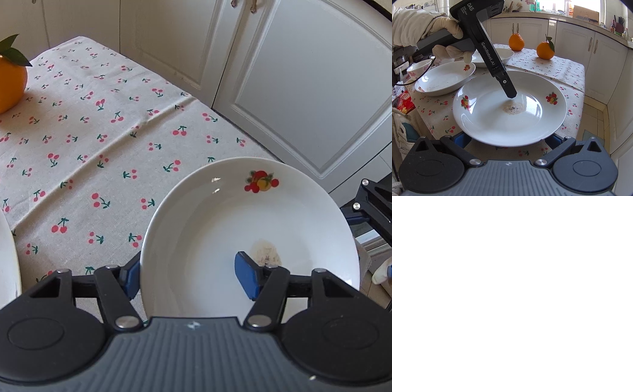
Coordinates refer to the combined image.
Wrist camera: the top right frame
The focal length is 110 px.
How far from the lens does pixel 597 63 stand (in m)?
0.764

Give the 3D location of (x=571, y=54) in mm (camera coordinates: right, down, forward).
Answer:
(606, -479, 892)

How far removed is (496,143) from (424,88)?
274mm

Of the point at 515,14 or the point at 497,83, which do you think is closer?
the point at 497,83

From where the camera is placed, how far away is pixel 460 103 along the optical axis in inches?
6.19

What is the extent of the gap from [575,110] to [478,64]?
29.2cm

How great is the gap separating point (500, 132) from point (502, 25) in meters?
1.381

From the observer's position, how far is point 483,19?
6.83 inches

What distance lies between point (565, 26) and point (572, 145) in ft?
3.684

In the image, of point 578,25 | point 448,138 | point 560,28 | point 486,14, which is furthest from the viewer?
point 560,28

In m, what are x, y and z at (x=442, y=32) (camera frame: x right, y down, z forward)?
(-0.120, -0.131, 0.148)

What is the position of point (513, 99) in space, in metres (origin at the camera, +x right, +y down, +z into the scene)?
(0.009, -0.007, 0.194)

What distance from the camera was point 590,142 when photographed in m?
0.069

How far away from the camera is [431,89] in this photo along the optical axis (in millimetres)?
250

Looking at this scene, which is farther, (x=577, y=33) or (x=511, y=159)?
(x=577, y=33)

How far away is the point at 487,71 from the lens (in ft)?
1.091

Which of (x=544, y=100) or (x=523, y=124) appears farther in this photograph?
(x=544, y=100)

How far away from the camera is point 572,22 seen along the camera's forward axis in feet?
2.209

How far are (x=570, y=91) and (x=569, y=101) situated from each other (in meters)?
0.047

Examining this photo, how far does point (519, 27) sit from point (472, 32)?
1175 millimetres

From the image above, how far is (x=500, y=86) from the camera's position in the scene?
0.218 m

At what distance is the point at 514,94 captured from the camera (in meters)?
0.176

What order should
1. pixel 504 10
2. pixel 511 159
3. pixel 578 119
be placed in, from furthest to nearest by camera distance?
pixel 504 10 → pixel 578 119 → pixel 511 159
